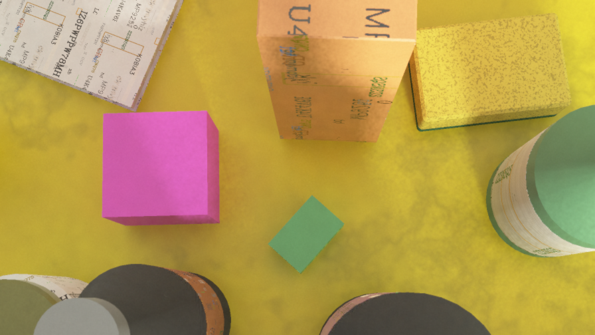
Q1. What is the distance between the block at (x=306, y=234) and the sponge at (x=488, y=72), measured point to point? A rough figure will do. Reply in plain English.
A1. The direct distance between the block at (x=306, y=234) and the sponge at (x=488, y=72) works out to 14cm.

Q2. distance from point (x=201, y=119) to the cube at (x=161, y=168)? A rough figure will do. Reply in plain English.
A2. Point (x=201, y=119) and the cube at (x=161, y=168) are 4cm apart.

Q3. How far is the sponge at (x=488, y=72) from where the picture was taken? A rough figure will do. Reply in plain English.
A3. In this image, the depth of the sponge at (x=488, y=72) is roughly 50cm.

Q4. How far does the cube at (x=161, y=168) lie from the point of view of this shot? A rough figure will do. Reply in plain English.
A4. The camera is separated from the cube at (x=161, y=168) by 47cm.

Q5. Estimate the camera's range to point (x=286, y=233). A rough figure will do. Reply in plain English.
A5. The distance from the camera to point (x=286, y=233) comes out to 50cm.

Q6. Is point (x=461, y=309) nearer than 61cm to the camera or not? Write 1 for yes and 0 for no.
A6. 1

